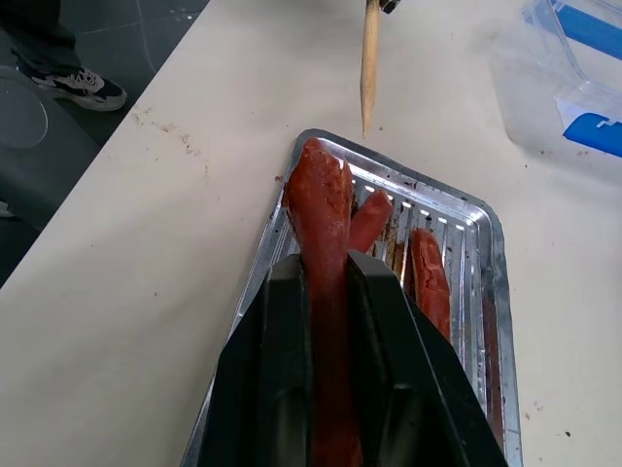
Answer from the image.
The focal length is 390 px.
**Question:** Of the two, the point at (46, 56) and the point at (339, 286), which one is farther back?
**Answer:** the point at (46, 56)

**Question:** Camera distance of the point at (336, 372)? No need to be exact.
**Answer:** about 8 cm

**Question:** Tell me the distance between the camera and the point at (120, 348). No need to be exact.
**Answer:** about 14 cm

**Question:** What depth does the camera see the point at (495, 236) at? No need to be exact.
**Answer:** about 22 cm

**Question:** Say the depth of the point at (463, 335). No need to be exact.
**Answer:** about 19 cm

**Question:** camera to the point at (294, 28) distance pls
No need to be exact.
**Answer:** about 27 cm

